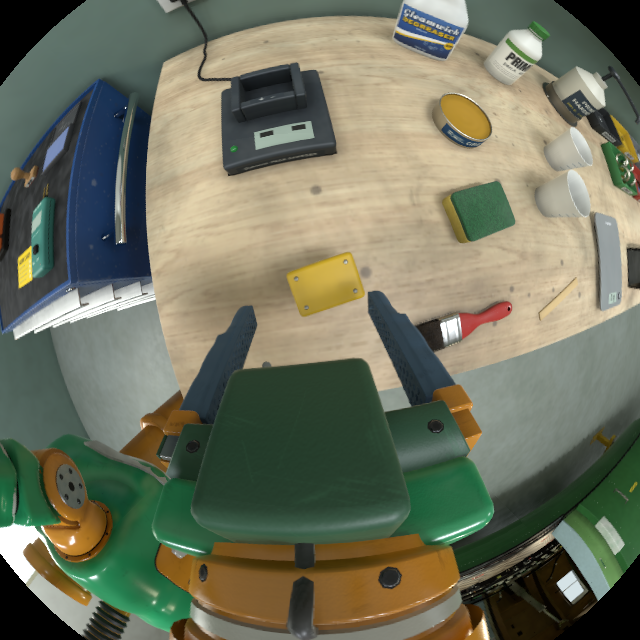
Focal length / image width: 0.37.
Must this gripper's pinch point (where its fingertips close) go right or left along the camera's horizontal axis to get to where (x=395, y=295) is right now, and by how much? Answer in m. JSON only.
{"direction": "right", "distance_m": 0.100}

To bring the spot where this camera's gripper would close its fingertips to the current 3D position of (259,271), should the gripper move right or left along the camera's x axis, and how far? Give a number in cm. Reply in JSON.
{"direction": "left", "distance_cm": 6.8}

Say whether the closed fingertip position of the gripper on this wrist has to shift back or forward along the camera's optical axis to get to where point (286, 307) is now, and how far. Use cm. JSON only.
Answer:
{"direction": "forward", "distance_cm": 12.2}

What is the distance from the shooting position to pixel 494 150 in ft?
0.771

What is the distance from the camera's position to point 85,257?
249mm

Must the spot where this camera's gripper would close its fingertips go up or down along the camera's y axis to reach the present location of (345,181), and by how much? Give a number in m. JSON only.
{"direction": "up", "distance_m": 0.162}

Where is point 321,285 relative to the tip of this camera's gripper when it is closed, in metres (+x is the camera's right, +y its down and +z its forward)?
(0.008, -0.021, 0.032)

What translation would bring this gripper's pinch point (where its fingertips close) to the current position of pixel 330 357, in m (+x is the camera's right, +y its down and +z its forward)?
(0.020, 0.056, 0.132)

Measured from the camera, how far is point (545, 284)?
271 millimetres

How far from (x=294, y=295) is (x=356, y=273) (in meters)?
0.056

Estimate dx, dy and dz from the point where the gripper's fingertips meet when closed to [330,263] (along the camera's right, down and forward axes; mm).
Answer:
(15, -39, 28)

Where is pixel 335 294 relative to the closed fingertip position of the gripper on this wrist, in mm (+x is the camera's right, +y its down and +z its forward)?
(20, -13, 33)

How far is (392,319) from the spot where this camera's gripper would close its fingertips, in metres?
0.063

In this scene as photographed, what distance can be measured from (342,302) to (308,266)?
42 mm

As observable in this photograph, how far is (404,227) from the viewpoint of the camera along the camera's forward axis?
268mm

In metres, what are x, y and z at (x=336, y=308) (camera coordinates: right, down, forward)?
(0.020, -0.014, 0.289)

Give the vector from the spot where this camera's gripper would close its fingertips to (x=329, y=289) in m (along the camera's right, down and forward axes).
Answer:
(0.014, -0.018, 0.032)

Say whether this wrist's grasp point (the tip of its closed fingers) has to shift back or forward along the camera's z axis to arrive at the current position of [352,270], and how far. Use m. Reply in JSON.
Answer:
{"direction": "forward", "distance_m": 0.029}

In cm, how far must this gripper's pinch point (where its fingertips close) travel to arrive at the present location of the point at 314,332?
12.9

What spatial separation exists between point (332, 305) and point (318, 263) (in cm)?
3.8
